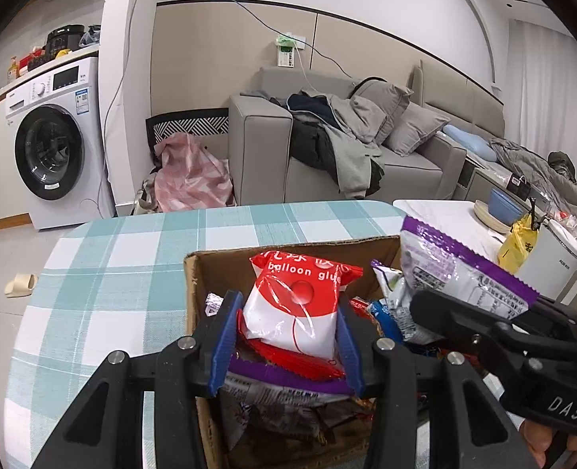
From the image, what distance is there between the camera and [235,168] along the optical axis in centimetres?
105.5

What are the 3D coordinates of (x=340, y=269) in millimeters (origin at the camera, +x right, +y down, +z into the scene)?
(26, 18, 122)

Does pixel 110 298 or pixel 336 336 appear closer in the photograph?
pixel 336 336

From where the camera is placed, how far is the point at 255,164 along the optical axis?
90.4cm

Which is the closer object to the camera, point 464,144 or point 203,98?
point 203,98

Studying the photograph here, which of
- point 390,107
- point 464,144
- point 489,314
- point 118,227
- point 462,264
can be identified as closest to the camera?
point 489,314

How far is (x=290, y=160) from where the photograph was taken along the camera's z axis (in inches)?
37.18

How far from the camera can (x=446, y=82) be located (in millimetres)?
1526

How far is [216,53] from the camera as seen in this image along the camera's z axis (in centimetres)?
114.5

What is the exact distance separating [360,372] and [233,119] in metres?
1.14

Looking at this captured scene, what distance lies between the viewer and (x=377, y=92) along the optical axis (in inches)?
45.37

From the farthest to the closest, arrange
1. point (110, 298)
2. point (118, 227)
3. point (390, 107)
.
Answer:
point (390, 107) > point (118, 227) > point (110, 298)

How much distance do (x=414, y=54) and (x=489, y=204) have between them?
1548 mm

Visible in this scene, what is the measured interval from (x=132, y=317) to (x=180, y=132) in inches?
55.71

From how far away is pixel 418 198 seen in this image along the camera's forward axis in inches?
50.25

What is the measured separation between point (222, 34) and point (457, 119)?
2.15m

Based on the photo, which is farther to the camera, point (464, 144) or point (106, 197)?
point (464, 144)

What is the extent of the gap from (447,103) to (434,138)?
853mm

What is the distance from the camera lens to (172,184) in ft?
3.92

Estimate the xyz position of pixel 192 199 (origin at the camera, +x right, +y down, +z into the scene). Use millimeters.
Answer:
(-470, -169, 1118)

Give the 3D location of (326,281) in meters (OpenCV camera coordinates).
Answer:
(0.018, 0.022, 0.116)

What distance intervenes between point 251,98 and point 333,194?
67.6 cm

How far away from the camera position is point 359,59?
1383 mm
